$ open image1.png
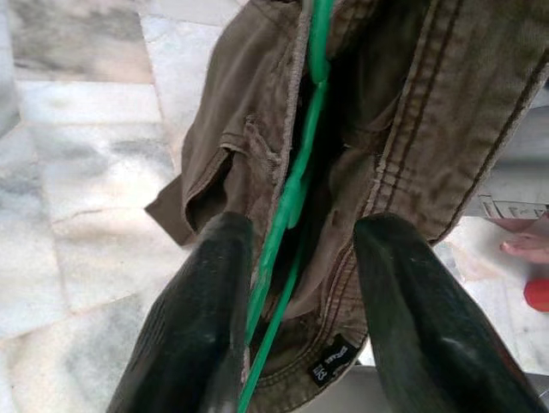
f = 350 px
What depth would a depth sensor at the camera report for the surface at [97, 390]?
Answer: 0.649m, roughly.
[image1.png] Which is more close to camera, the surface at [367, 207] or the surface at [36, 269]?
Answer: That's the surface at [367, 207].
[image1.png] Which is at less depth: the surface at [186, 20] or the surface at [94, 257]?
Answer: That would be the surface at [94, 257].
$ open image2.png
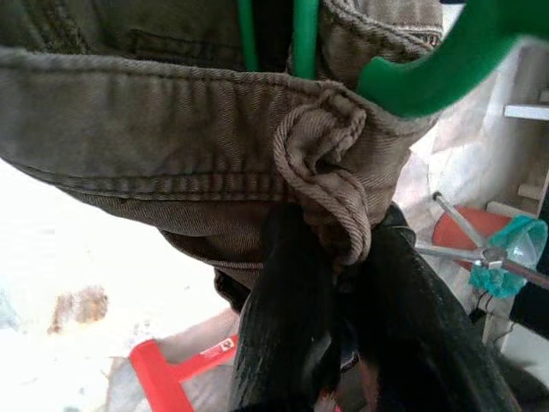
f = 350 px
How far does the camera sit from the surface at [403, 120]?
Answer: 0.061m, roughly.
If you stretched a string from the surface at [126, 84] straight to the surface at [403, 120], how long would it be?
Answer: approx 0.060m
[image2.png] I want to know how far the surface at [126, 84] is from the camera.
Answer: Approximately 0.077m.
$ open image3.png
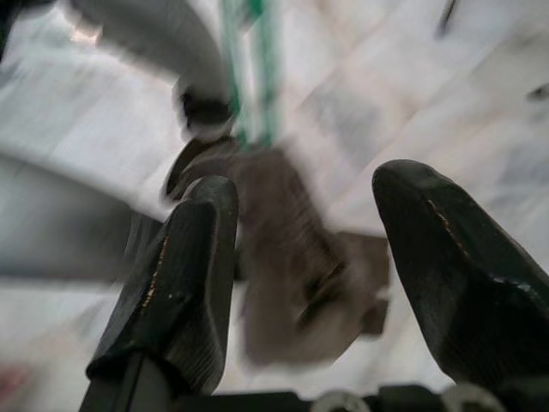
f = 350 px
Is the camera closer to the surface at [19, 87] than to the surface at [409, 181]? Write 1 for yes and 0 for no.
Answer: 0
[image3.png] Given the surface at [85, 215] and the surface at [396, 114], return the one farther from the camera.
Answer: The surface at [396, 114] is farther.
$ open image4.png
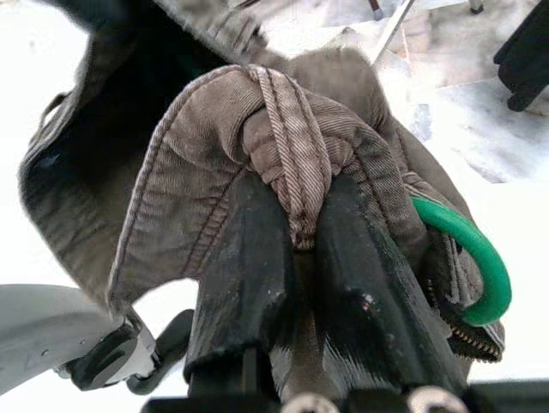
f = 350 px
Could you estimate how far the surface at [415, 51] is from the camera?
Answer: Roughly 0.977m.
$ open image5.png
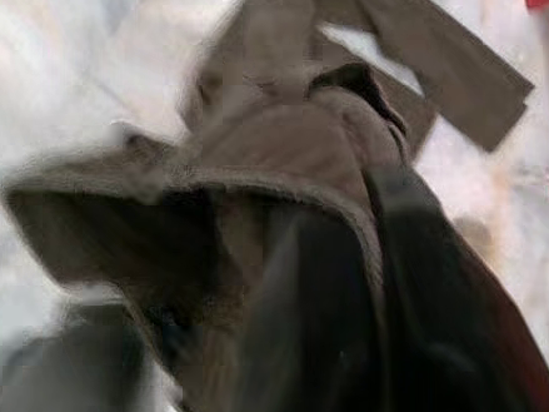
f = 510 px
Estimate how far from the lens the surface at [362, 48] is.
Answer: It's roughly 0.657m from the lens.
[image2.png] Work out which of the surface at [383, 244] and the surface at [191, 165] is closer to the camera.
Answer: Should be the surface at [383, 244].
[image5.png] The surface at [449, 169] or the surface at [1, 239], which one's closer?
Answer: The surface at [1, 239] is closest.
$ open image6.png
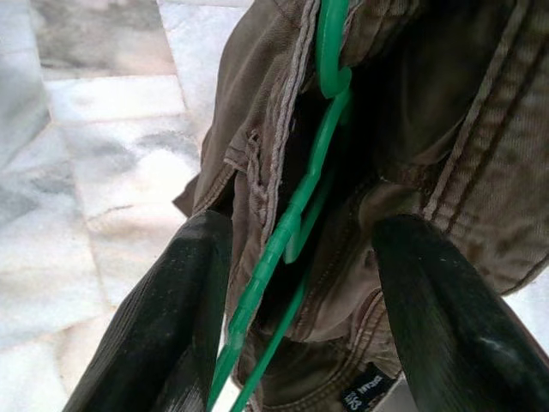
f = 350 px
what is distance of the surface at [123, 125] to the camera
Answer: The camera is 0.821m from the surface at [123, 125].
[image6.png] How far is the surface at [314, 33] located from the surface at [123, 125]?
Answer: 0.842m
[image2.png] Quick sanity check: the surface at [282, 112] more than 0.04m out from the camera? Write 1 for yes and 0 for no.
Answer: 1
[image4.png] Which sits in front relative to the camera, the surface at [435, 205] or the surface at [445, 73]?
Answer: It's the surface at [435, 205].
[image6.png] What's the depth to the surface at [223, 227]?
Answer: Looks like 0.081m.
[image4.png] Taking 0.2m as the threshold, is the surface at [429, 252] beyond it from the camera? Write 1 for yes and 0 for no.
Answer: 0
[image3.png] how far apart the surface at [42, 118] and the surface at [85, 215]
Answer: Around 0.869m.
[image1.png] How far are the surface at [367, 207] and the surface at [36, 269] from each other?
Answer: Approximately 0.766m.
